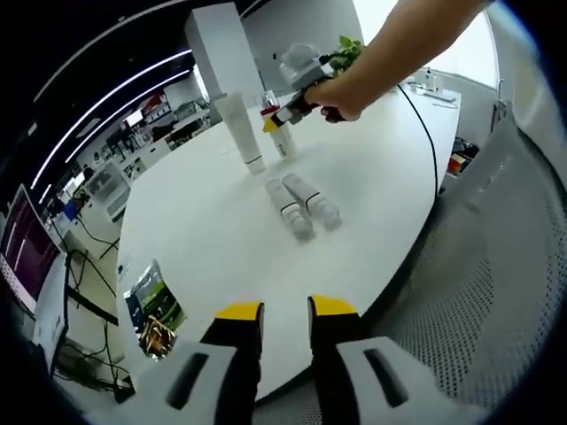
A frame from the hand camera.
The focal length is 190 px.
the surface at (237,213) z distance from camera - 32.9 centimetres
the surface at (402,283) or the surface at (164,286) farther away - the surface at (164,286)
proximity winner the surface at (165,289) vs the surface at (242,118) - the surface at (165,289)
